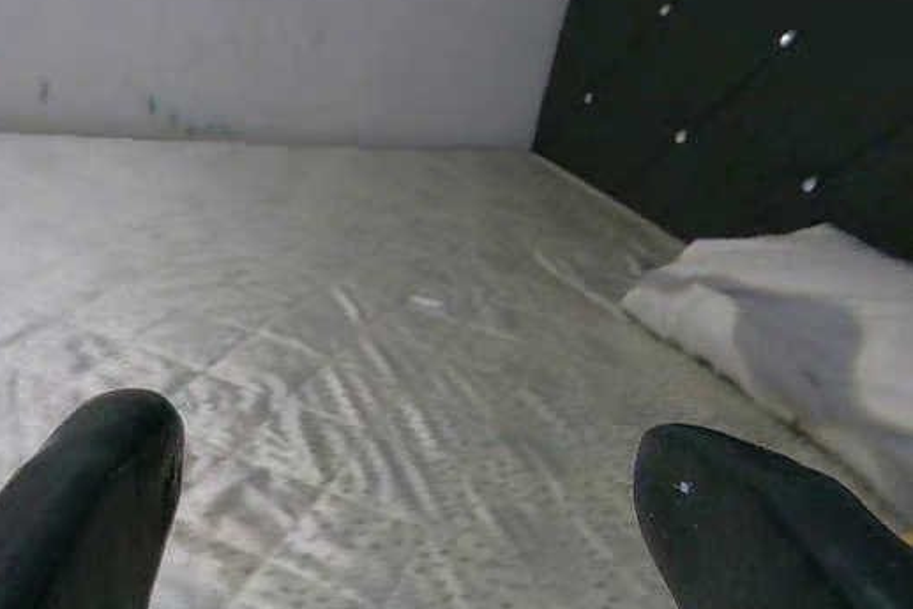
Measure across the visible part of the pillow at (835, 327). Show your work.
Actual span ~ 23.0 cm
Edge pixels: (774, 411), (888, 258)
Apparent span = sqrt((888 - 774)**2 + (411 - 258)**2) = 191 px
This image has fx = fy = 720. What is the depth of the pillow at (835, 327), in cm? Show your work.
Distance from the camera = focal length * actual span / apparent span = 720 * 23.0 / 191 = 86.7 cm
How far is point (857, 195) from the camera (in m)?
0.999
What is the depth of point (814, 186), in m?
1.051
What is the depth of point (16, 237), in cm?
92.7
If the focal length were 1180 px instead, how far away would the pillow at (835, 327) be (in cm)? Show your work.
Distance from the camera = focal length * actual span / apparent span = 1180 * 23.0 / 191 = 142.1 cm
